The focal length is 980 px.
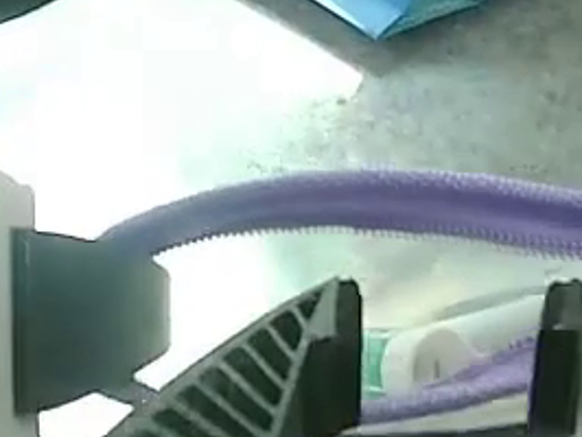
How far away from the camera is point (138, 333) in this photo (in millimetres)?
175

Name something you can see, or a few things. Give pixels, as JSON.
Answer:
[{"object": "tube", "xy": [434, 350]}]

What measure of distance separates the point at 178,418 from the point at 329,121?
382 mm

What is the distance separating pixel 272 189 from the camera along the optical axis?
170mm

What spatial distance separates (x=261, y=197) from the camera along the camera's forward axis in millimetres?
170

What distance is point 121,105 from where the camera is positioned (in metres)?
0.52

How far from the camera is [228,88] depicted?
1.674 ft

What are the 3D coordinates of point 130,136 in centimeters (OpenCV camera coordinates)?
(-7.8, -4.1, 49.8)

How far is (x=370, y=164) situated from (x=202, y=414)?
35.3 cm

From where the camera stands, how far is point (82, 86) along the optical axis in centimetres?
53.3

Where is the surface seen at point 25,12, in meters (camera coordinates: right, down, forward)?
(-0.211, -0.167, 0.822)

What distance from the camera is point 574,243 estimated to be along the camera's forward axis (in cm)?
15.9

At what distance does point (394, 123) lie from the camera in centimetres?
47.0

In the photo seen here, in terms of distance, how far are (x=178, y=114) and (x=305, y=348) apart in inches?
15.57

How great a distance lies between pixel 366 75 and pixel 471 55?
55 mm
